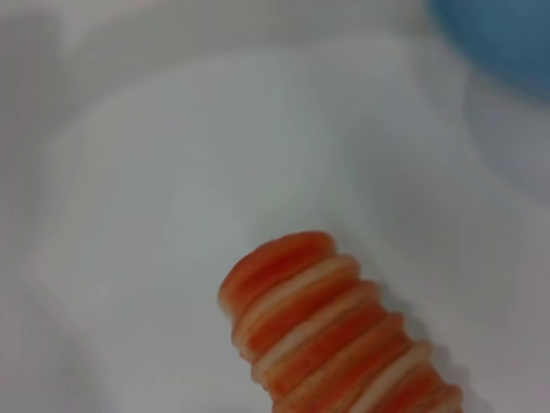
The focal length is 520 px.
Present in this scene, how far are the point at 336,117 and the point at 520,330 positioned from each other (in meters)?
0.151

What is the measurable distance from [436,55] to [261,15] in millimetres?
117

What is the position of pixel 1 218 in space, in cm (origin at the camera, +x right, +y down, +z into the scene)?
(-16.5, 0.7, 31.1)

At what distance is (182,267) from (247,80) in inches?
4.94

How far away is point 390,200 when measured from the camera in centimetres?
28.6

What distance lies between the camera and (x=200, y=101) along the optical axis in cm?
32.7

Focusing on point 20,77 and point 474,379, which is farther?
point 20,77

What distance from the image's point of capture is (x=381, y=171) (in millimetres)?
294

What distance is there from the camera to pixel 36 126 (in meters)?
0.334

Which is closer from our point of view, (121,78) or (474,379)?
(474,379)

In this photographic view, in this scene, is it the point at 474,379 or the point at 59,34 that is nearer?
the point at 474,379

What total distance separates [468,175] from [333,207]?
76mm

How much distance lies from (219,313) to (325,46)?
17.9 centimetres

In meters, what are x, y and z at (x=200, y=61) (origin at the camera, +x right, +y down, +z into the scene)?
(-0.052, -0.095, 0.339)

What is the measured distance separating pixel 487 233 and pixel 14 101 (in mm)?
302

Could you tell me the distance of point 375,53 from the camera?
0.326 metres

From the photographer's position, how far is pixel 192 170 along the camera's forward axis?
0.308 meters

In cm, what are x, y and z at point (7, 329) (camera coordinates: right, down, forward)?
(-14.7, 6.6, 28.3)

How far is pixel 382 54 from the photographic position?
325 mm

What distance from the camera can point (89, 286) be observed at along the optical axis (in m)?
0.287

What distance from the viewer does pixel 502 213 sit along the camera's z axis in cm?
27.6
